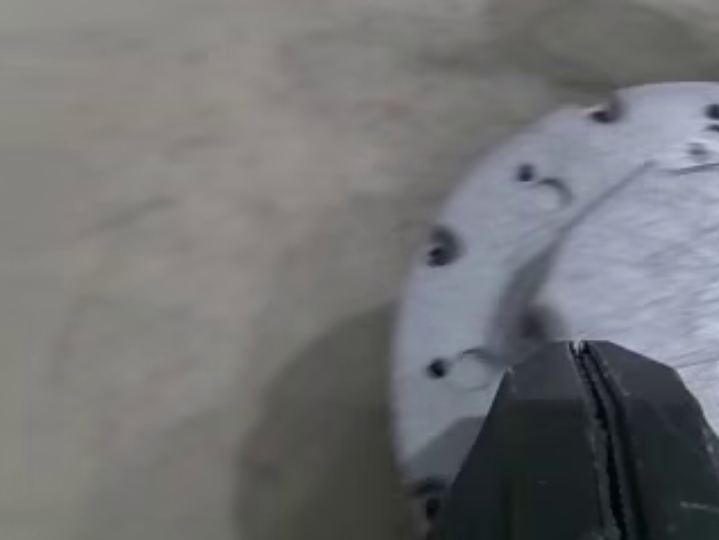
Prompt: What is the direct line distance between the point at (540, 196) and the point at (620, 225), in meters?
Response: They're about 0.015 meters apart.

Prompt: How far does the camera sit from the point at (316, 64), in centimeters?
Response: It's about 21.4 centimeters away.

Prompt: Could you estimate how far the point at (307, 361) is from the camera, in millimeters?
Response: Roughly 160 millimeters from the viewpoint.

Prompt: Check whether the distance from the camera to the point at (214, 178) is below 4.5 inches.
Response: No.

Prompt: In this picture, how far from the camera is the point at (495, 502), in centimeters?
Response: The camera is 6.7 centimeters from the point at (495, 502).

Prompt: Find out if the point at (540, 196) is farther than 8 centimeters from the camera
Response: Yes.

